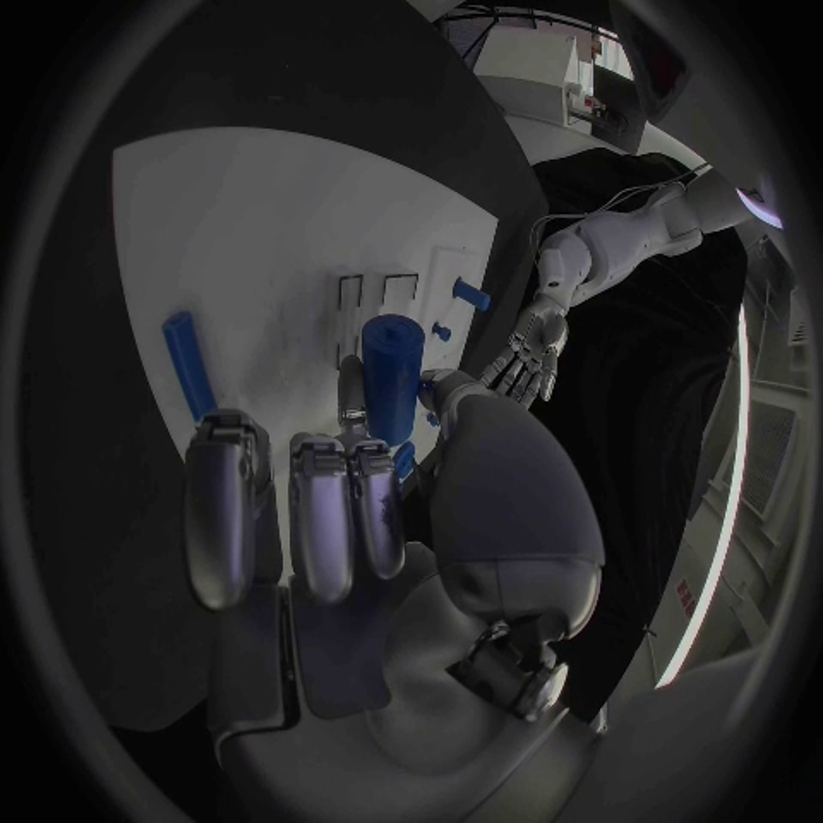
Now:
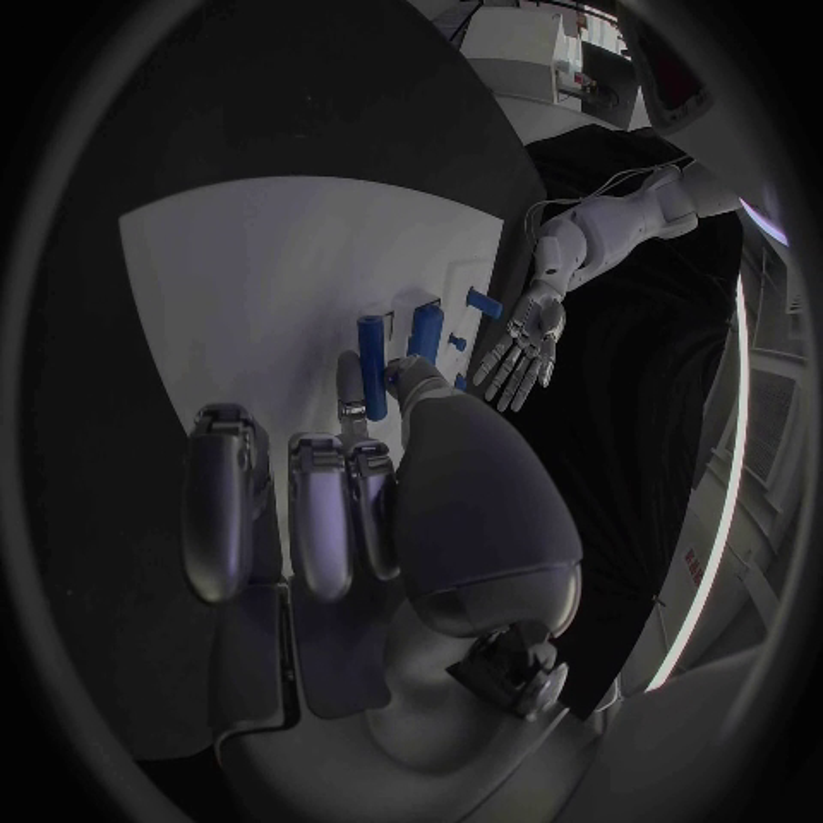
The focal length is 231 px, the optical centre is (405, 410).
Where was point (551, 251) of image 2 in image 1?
[554, 263]
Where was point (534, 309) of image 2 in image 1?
[536, 323]
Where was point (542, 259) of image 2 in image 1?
[545, 272]
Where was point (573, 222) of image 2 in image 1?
[578, 235]
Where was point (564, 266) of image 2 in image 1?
[568, 279]
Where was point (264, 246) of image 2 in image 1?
[240, 210]
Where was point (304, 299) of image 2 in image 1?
[280, 272]
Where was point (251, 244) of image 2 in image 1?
[226, 206]
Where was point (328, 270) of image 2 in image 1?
[308, 245]
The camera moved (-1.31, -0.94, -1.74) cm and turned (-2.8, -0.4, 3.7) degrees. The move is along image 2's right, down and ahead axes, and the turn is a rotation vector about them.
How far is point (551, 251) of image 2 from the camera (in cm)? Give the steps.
Match in image 1: (554, 263)
Lens distortion: too large to triangulate
Depth by eye ≈ 30.6 cm
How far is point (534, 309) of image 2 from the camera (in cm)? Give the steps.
Match in image 1: (536, 323)
Lens distortion: too large to triangulate
Depth by eye ≈ 34.9 cm
